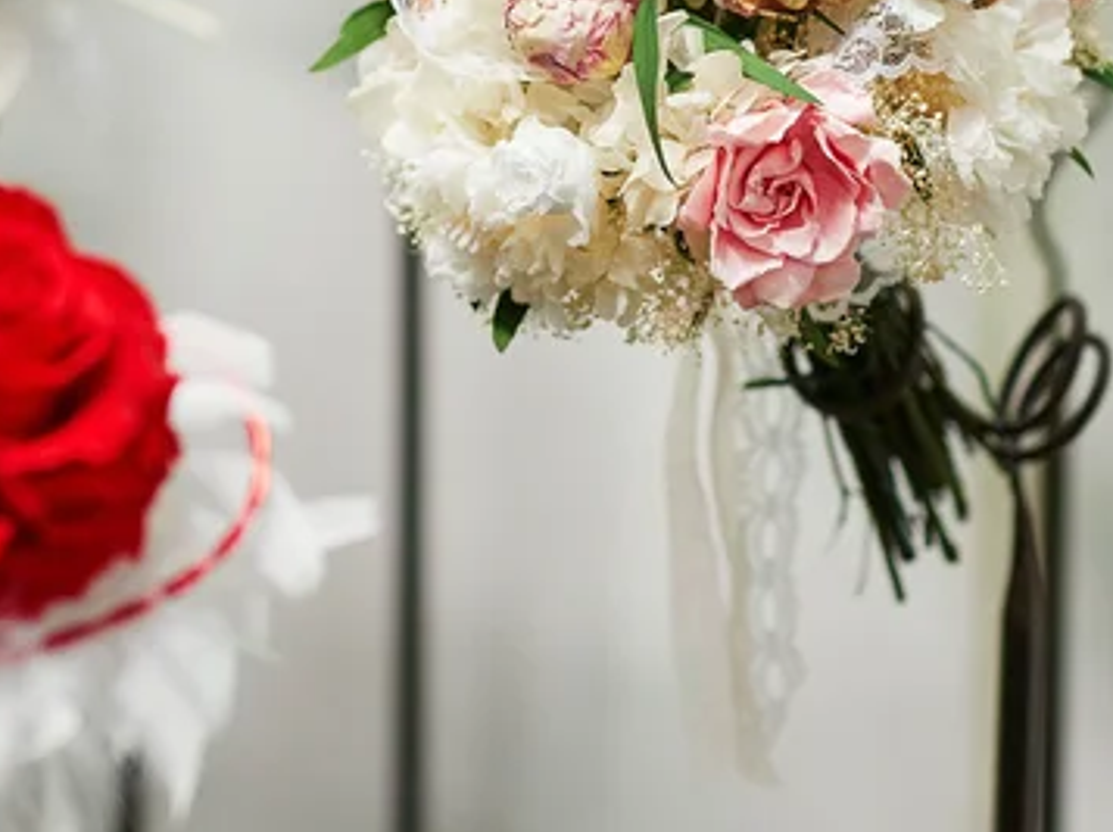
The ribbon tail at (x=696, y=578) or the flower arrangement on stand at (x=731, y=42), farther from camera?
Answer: The ribbon tail.
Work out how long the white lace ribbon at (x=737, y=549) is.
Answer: 5.8 inches.
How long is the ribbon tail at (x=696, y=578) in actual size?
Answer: 5.4 inches.
